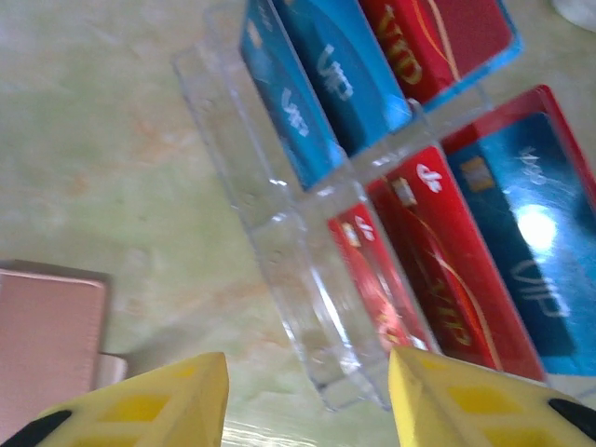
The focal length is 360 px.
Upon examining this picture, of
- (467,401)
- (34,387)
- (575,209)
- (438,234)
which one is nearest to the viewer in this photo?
(467,401)

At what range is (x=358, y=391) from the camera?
0.685 ft

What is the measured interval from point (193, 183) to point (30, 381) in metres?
0.142

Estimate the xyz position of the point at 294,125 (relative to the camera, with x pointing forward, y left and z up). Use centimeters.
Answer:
(16.6, 0.3, 4.5)

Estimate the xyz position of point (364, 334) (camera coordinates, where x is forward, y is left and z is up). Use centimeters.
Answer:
(21.0, -3.7, -6.4)

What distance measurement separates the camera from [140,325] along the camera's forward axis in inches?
8.18

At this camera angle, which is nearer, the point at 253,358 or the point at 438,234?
the point at 438,234

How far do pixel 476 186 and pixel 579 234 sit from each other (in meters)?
0.033

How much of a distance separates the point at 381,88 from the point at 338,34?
2.6cm

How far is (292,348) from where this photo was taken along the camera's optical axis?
0.687 feet

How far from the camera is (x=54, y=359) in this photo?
20.1cm

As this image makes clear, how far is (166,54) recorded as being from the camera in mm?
217

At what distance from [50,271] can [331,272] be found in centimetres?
16.3

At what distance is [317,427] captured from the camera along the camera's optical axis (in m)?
0.207

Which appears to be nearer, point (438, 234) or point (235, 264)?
point (438, 234)

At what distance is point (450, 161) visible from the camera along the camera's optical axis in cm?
13.1

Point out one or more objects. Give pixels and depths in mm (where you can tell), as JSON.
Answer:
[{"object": "clear plastic tray", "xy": [279, 233]}, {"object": "cards", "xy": [447, 270], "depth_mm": 138}, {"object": "card holder", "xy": [47, 345], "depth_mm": 202}]

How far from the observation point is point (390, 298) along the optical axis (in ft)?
0.498
